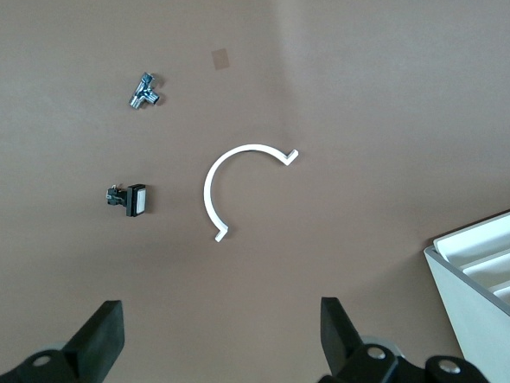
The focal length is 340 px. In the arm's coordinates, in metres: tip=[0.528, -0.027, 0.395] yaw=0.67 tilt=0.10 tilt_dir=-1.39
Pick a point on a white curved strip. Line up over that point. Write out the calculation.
White curved strip: pixel (252, 147)
Going straight down, the gripper lands at: (250, 173)
Error right in the image ≈ 0.006 m
Error up in the image ≈ 0.044 m
Image right, in the arm's axes = (cos(yaw), sin(yaw)) = (cos(0.67), sin(0.67)) = (0.784, 0.621)
Image up, in the arm's axes = (-sin(yaw), cos(yaw)) = (-0.621, 0.784)
Move = error right × image right + error up × image up = 0.006 × (0.784, 0.621) + 0.044 × (-0.621, 0.784) = (-0.023, 0.038) m
Goal = tip + move = (0.528, -0.027) + (-0.023, 0.038) = (0.505, 0.011) m
Length of the move = √((-0.023)² + 0.038²) = 0.044 m
Lined up before the move (within 0.02 m)? 0.044 ≥ 0.02, so no
